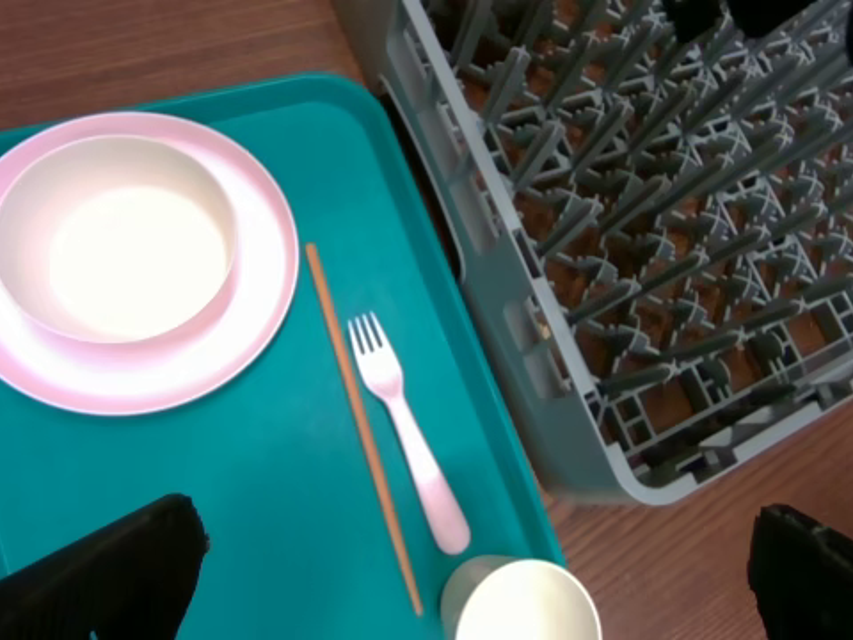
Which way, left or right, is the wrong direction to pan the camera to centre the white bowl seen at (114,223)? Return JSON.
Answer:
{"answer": "right"}
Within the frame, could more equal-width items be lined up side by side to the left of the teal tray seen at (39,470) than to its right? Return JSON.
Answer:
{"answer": "no"}
